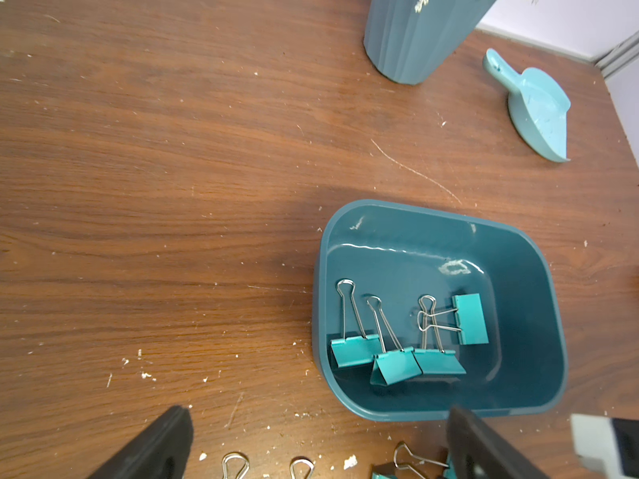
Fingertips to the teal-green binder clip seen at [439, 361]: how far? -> 8.8 inches.
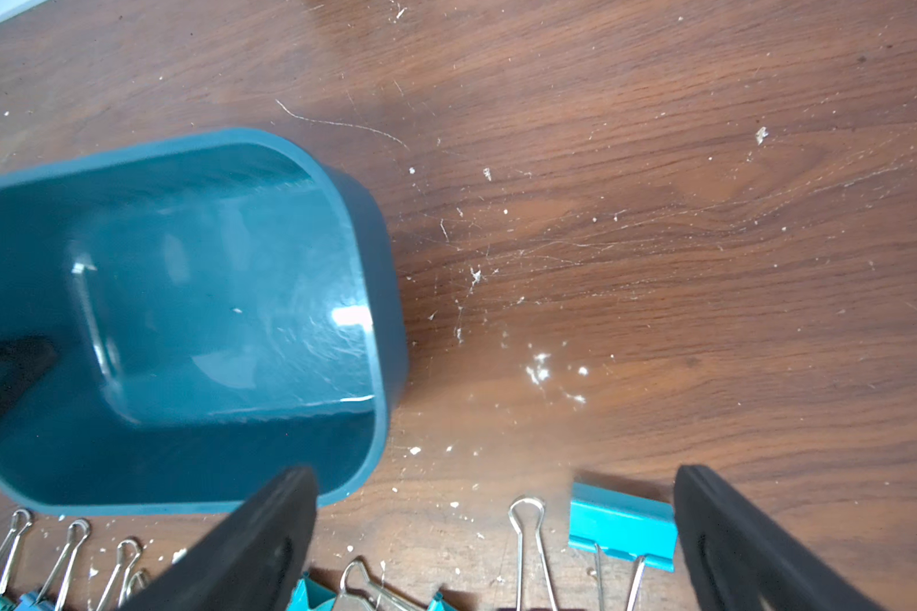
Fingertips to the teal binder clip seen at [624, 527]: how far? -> 5.9 inches.
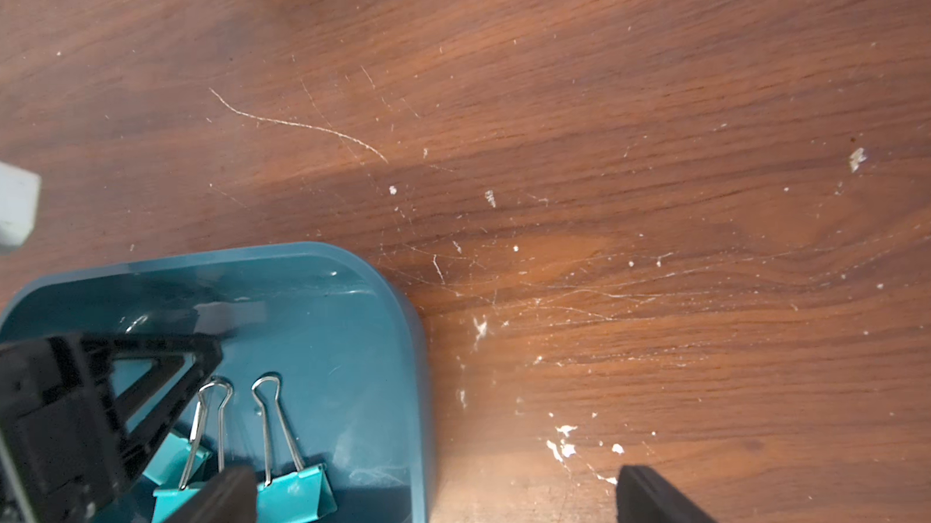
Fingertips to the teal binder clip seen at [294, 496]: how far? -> 6.4 inches.
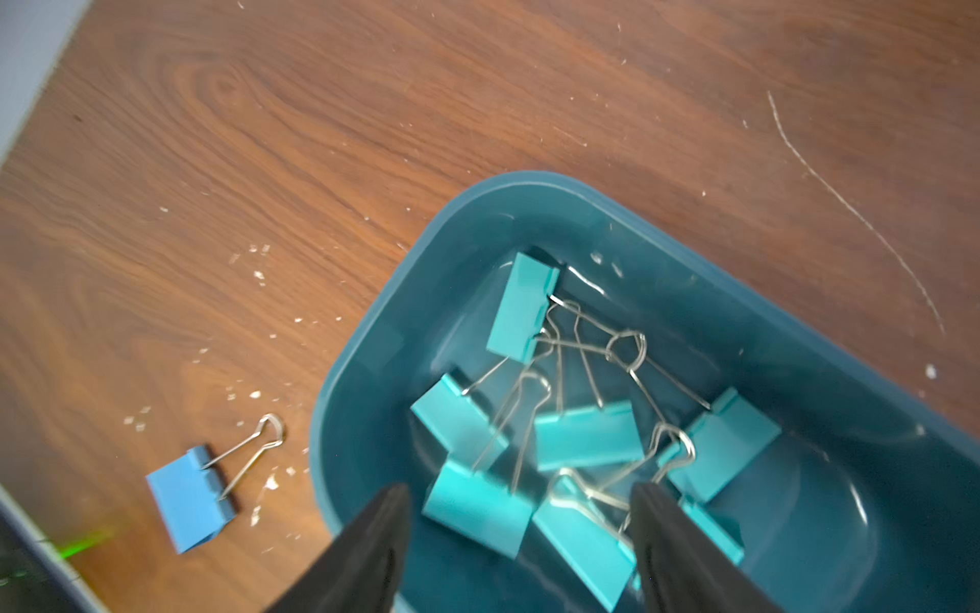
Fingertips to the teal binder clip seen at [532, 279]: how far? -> 4.4 inches.
